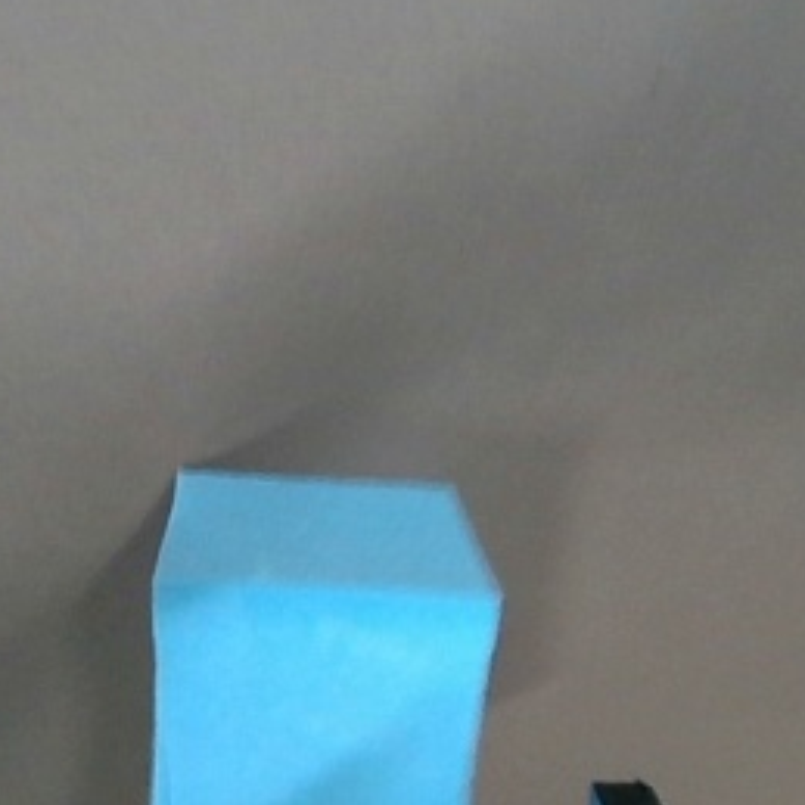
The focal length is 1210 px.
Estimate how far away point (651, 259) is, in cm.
25.2
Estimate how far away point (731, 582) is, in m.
0.269
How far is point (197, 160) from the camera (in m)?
0.241
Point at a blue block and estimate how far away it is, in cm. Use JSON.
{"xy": [324, 610], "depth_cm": 18.8}
